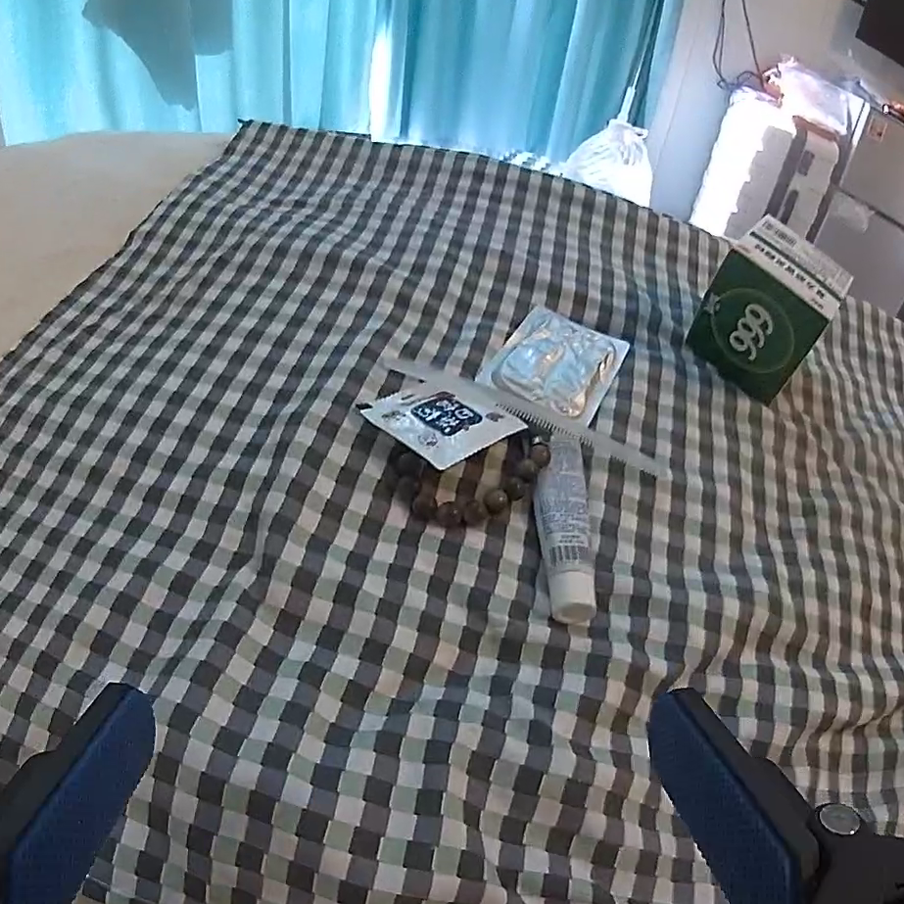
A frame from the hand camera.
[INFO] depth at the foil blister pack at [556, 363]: 34.3 centimetres.
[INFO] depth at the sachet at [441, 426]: 29.2 centimetres.
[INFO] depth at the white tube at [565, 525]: 27.6 centimetres.
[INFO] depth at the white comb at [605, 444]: 31.5 centimetres.
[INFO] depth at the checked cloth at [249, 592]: 25.2 centimetres.
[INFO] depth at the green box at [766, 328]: 31.3 centimetres.
